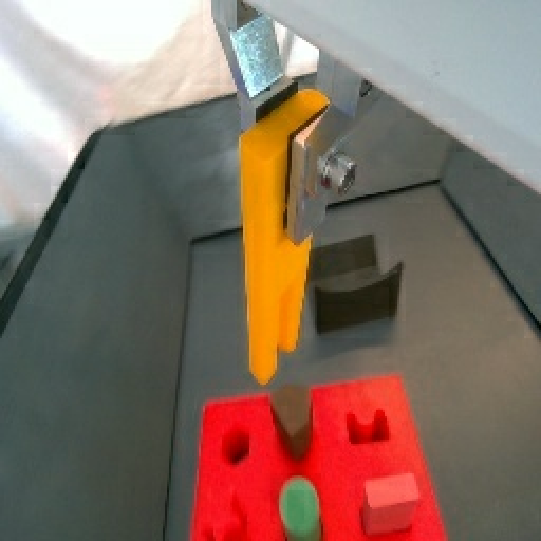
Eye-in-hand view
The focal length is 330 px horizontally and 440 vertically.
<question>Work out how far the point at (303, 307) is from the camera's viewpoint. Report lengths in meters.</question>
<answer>0.505 meters, roughly.</answer>
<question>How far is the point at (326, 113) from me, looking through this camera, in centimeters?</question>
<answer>Looks like 11.2 centimeters.</answer>
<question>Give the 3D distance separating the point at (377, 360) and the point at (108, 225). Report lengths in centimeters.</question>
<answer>It's about 43.3 centimeters.</answer>
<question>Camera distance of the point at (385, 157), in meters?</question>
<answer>0.647 meters or so.</answer>
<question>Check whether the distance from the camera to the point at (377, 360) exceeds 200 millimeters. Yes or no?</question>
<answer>yes</answer>
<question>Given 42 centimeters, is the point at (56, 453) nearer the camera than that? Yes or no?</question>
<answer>yes</answer>
